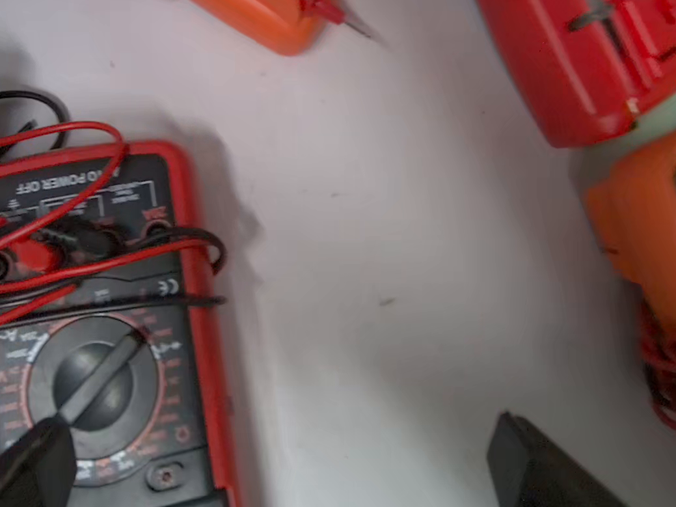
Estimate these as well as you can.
> How far does the hand have to reach forward to get level with the red case at (112,344), in cm? Leave out the unit.
5.0
> How much does the wrist need to advance for the fingertips to be even with the orange meter at (665,236), in cm? Leave out the unit.
8.2
> How much lateral travel brings the tool tip in line with the orange meter at (665,236), in cm? Leave out the unit. Positive means right.
14.8
> What do the fingertips have to move, sideways, up/down and forward/back, to reach the red meter at (597,4), in cm? Leave out the unit. Positive means right and up and forward.
[12.4, 7.1, 12.4]
> Does the red case at (112,344) sit on the left-hand side of the gripper in this picture? Answer yes or no.
yes
